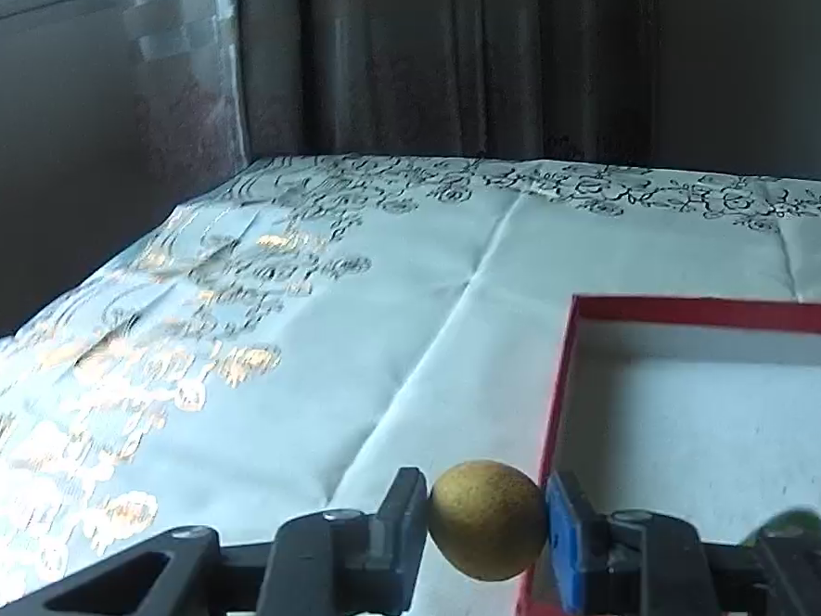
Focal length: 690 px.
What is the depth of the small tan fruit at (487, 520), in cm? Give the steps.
Actual size: about 2.5 cm
Endpoints: (487, 461), (487, 580)
Apparent size = 580 - 461 = 119 px
Depth = focal length * actual size / apparent size = 690 * 2.5 / 119 = 14.5 cm
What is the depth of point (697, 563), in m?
0.087
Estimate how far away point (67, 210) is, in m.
0.693
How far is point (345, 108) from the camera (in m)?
0.710
